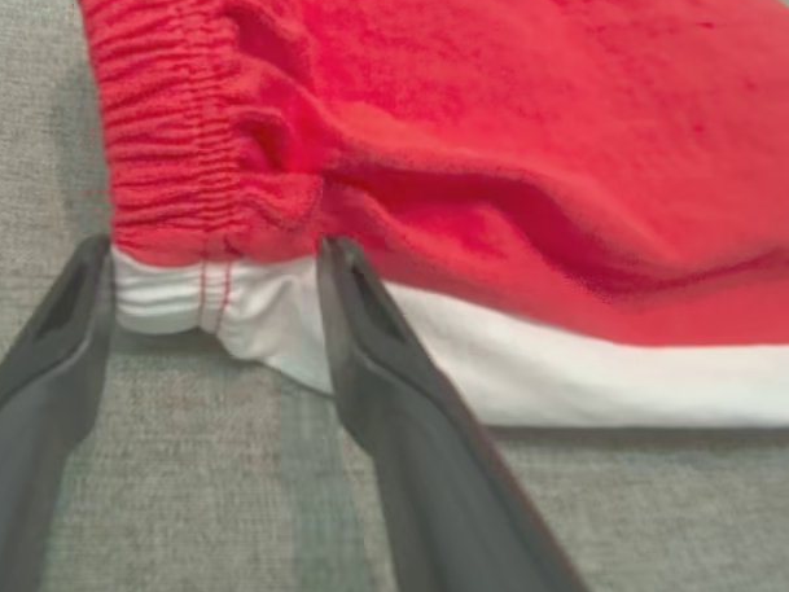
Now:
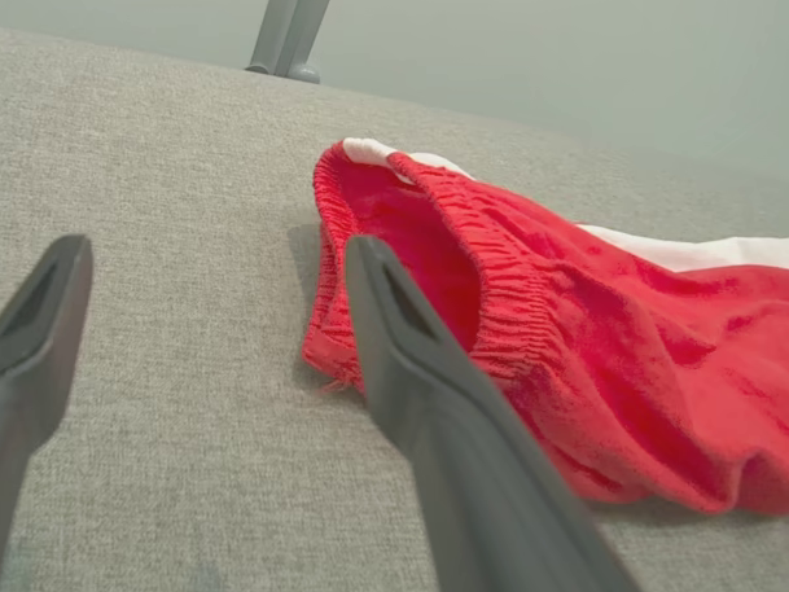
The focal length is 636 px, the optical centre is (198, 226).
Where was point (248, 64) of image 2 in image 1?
out of view
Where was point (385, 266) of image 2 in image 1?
on the gripper
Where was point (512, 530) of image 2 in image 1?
on the gripper
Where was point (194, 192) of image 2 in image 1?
hidden
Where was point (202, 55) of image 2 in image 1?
out of view
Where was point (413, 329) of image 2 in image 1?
on the gripper
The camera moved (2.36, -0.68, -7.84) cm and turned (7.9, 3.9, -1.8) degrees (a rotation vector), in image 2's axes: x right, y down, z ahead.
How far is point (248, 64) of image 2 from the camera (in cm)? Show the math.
Match in image 1: out of view, so can't triangulate
Estimated depth ≈ 67.4 cm
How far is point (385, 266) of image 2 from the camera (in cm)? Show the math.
Match in image 1: it moves with the camera, so can't triangulate
Estimated depth ≈ 9.8 cm
